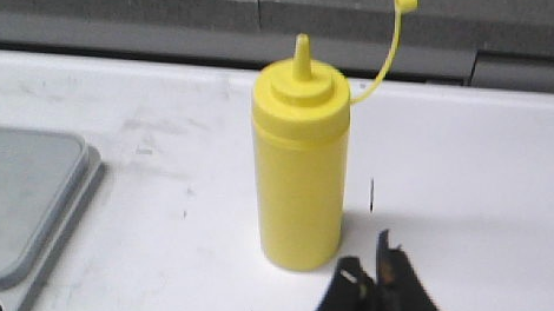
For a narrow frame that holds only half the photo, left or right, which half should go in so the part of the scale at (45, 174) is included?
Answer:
left
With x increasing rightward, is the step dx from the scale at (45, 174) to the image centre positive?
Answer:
yes
